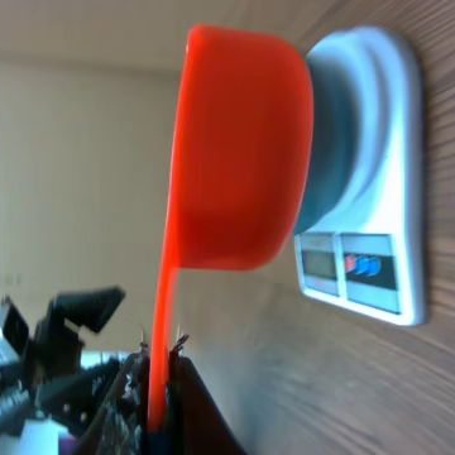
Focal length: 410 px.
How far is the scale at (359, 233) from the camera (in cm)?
31.0
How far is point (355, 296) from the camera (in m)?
0.322
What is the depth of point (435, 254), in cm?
26.4
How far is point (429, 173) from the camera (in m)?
0.271
